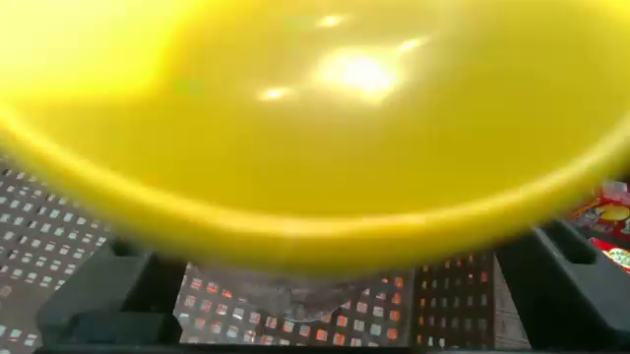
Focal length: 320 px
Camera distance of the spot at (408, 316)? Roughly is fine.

21 centimetres

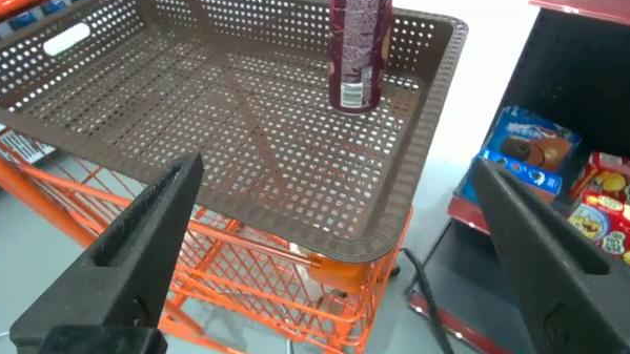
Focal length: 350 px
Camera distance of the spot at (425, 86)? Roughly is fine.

45 centimetres

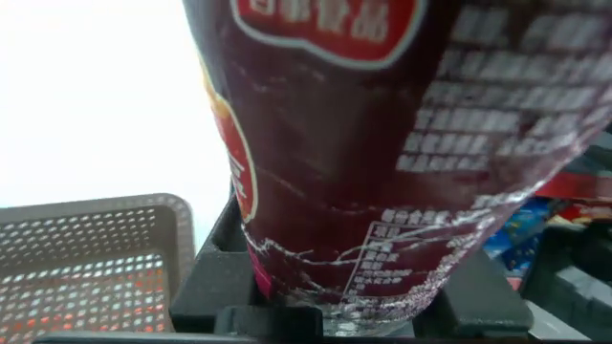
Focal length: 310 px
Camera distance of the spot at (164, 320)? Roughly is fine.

35 centimetres

